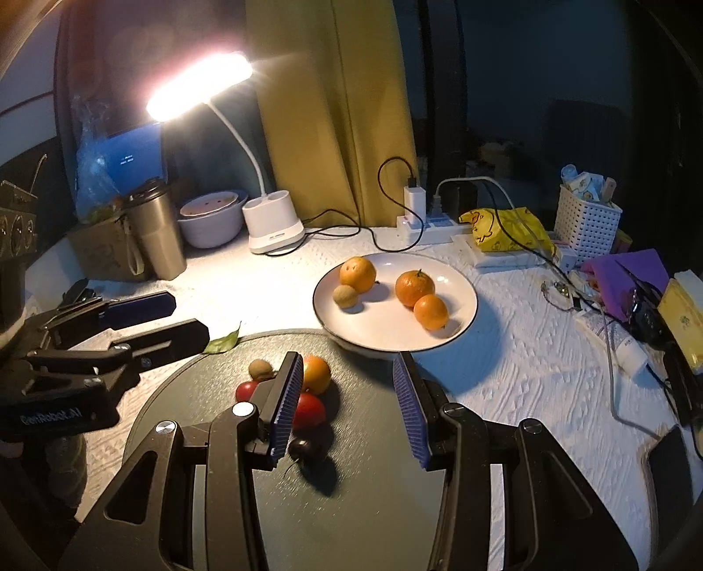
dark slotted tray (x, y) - Can't see any dark slotted tray
round dark tray visible - Yep
range to the point at 467,198 - 0.397 m
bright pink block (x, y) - Bright pink block not visible
distance between the point at 335,296 and the point at 160,473 - 0.261 m
small brown fruit in frame - Yep
